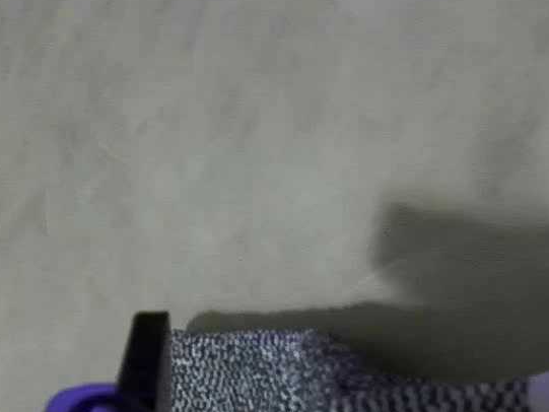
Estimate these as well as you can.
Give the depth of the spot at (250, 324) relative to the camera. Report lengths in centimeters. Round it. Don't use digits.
Twenty-nine centimetres.
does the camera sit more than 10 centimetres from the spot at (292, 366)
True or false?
True.
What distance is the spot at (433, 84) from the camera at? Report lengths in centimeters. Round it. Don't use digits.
Twenty-five centimetres.
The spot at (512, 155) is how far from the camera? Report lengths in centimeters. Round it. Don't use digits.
Twenty-three centimetres.
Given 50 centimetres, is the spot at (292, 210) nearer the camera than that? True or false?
True.
